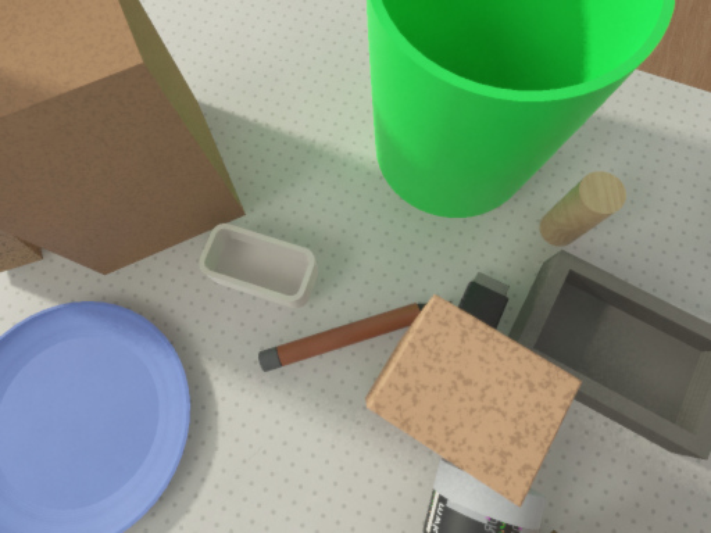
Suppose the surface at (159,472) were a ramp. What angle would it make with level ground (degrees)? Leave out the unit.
22
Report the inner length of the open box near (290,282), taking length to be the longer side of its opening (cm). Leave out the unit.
6.2
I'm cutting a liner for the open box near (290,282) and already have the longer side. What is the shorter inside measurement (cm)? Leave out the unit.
2.8
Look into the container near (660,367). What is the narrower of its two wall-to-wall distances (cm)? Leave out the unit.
5.3
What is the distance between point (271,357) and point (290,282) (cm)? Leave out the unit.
5.0
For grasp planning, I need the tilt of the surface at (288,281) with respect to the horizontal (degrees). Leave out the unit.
0
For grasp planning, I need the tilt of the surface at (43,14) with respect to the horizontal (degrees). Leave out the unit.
0
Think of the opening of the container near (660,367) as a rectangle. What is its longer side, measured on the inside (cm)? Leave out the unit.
9.5
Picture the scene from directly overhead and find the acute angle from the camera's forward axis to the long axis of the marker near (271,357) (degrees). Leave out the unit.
76
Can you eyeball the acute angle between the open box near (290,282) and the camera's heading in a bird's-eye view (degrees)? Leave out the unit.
68
